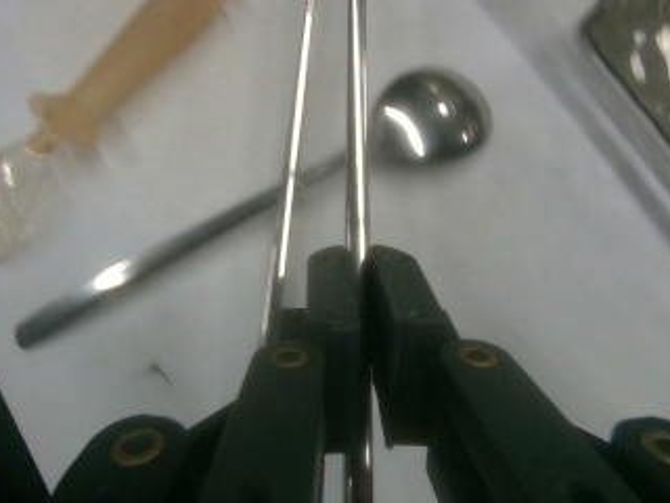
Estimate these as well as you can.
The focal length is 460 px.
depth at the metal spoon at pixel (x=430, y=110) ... 17 cm
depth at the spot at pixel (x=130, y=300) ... 15 cm
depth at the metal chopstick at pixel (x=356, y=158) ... 16 cm
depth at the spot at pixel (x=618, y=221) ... 17 cm
